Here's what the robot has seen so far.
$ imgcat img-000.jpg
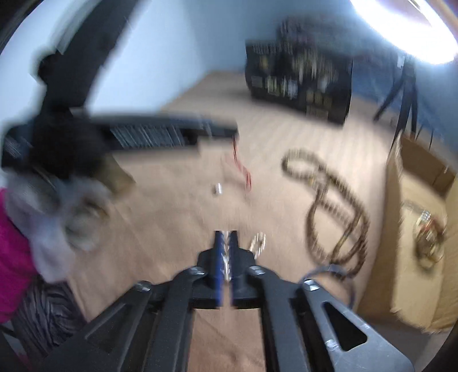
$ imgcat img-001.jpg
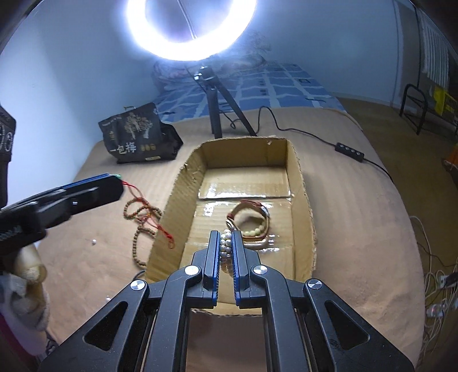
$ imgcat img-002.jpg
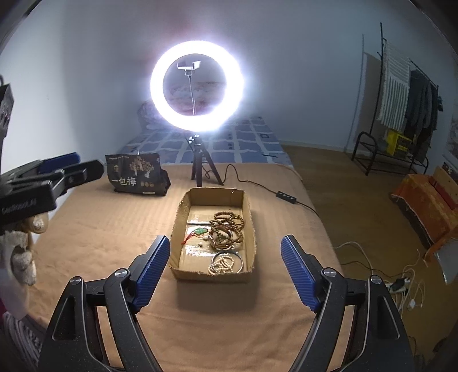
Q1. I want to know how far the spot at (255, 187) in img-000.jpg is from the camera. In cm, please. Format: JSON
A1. {"value_cm": 23.3}

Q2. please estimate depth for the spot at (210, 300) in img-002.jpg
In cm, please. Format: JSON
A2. {"value_cm": 30.5}

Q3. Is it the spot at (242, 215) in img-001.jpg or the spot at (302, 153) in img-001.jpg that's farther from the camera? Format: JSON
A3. {"value": "spot at (302, 153) in img-001.jpg"}

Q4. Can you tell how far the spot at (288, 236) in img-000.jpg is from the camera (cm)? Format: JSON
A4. {"value_cm": 18.4}

